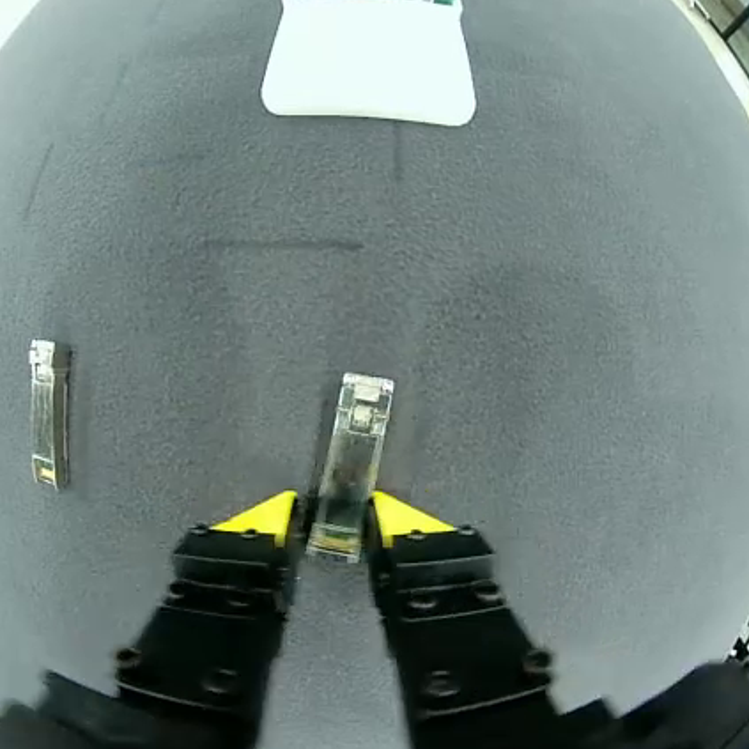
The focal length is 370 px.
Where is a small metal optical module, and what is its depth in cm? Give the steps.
Location: (347, 455)
Edge pixels: (327, 461), (377, 472)
Apparent span = sqrt((377 - 327)^2 + (472 - 461)^2) = 51 px
Real span ≈ 1.5 cm
Distance = focal length * real span / apparent span = 370 * 1.5 / 51 = 10.9 cm
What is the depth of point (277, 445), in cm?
10.9
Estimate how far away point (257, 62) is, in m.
0.118
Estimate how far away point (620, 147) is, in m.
0.112
